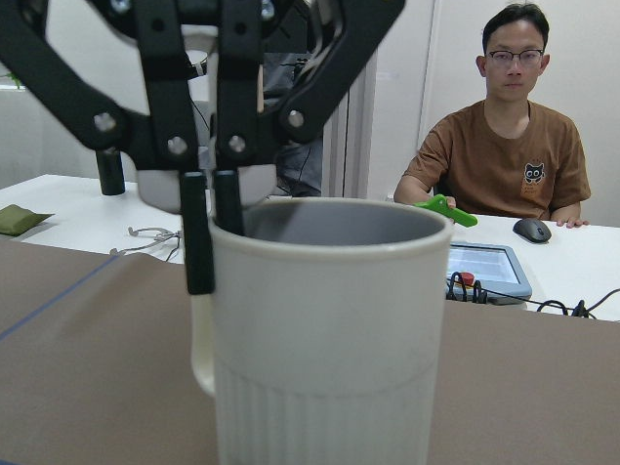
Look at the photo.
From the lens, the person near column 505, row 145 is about one hundred forty-one centimetres away.
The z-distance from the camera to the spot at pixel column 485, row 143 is one hundred forty-three centimetres.
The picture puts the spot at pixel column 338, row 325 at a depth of thirteen centimetres.
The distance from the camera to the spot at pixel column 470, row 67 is two hundred twenty-eight centimetres.
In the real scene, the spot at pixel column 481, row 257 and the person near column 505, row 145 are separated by fifty-nine centimetres, point to point.
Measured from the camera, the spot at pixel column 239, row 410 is fifteen centimetres away.
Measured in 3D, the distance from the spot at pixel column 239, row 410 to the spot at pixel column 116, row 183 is one hundred forty centimetres.
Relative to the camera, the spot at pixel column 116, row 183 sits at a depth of one hundred forty-one centimetres.
